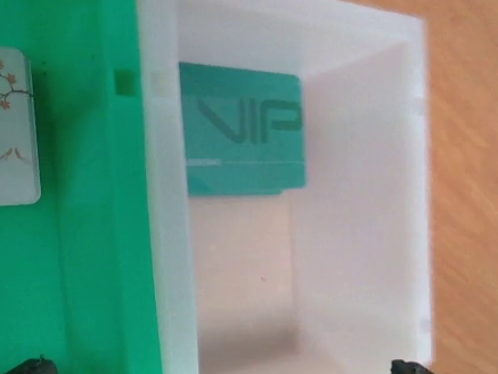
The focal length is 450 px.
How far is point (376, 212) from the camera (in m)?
0.193
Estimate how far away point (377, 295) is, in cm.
19.6
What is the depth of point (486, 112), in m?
0.337
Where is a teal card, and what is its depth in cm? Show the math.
Position in the image: (243, 114)
Endpoints: (240, 70), (245, 194)
Span in the image = sqrt((245 - 240)^2 + (194 - 70)^2) = 124 px
Actual span ≈ 5.5 cm
Depth = focal length * actual span / span in the image = 450 * 5.5 / 124 = 20.0 cm
